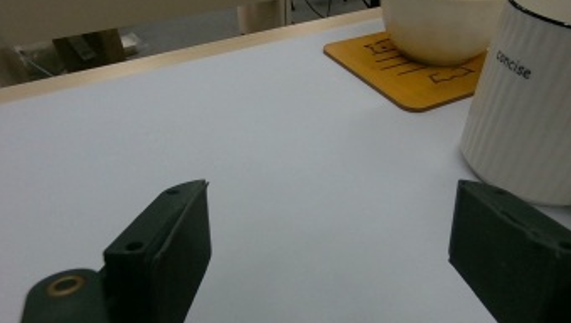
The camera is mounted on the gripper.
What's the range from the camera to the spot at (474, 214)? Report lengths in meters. The distance from the camera to the spot at (474, 214) is 0.088 m.
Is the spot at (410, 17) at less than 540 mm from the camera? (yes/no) yes
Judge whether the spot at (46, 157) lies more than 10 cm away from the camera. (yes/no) yes
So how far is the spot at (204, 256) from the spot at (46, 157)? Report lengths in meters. The estimated distance from the spot at (46, 157) to the spot at (204, 256) is 0.209 m.
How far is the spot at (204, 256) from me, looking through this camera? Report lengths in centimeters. The camera is separated from the spot at (204, 256) by 9.5 cm.
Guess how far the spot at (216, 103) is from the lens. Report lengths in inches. The spot at (216, 103) sits 11.6 in from the camera.
